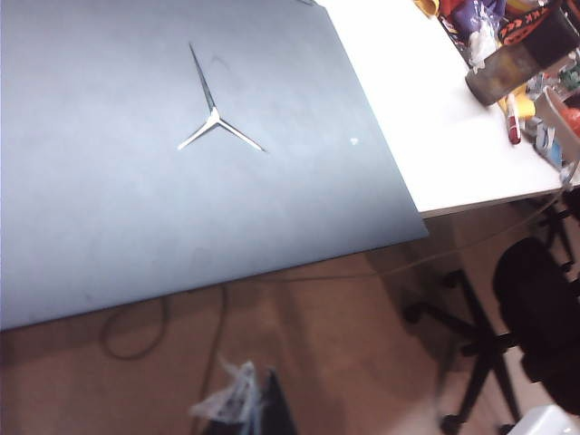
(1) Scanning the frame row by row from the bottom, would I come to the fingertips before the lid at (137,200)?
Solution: Yes.
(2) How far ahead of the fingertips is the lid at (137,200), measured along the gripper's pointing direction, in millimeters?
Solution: Roughly 106 mm ahead of the tips.
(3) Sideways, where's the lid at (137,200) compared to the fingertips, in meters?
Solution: Should be 0.066 m left.
